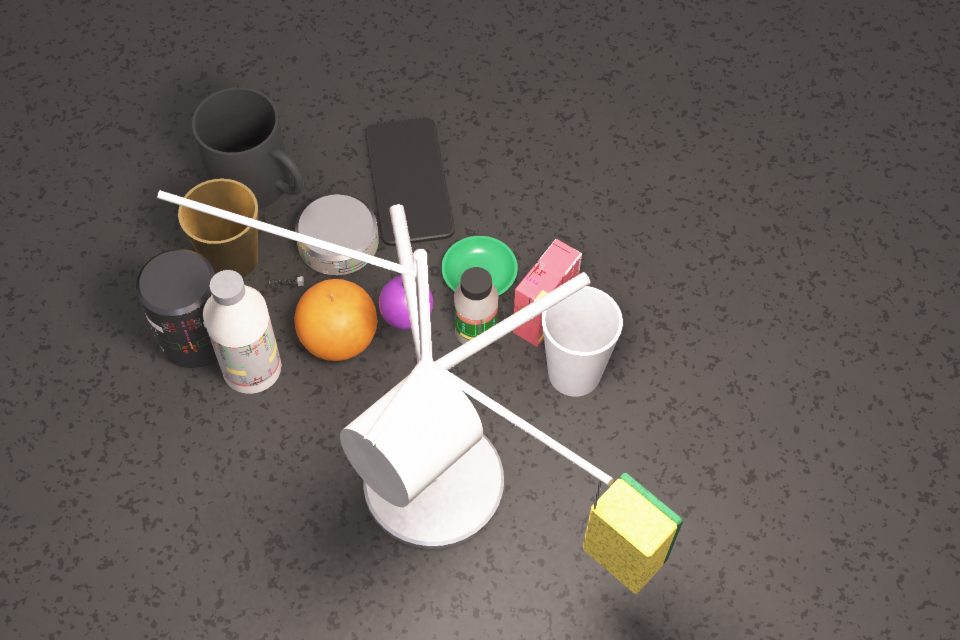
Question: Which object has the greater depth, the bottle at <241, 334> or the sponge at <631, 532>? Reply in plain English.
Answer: Comparing how far the bottle at <241, 334> and the sponge at <631, 532> are from the camera, the farther is the bottle.

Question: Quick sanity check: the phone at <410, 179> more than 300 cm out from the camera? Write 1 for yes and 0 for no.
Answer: 0

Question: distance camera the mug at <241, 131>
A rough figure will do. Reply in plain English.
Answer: The mug at <241, 131> sits 142 cm from the camera.

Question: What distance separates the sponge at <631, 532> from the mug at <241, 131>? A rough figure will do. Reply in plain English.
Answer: Measured in 3D, the distance from the sponge at <631, 532> to the mug at <241, 131> is 68 cm.

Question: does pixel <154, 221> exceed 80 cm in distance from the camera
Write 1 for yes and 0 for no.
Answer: 1

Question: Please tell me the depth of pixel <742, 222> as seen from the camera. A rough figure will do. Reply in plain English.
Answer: The camera's distance to pixel <742, 222> comes out to 140 cm.

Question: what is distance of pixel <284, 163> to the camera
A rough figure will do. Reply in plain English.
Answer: The image puts pixel <284, 163> at a depth of 133 cm.

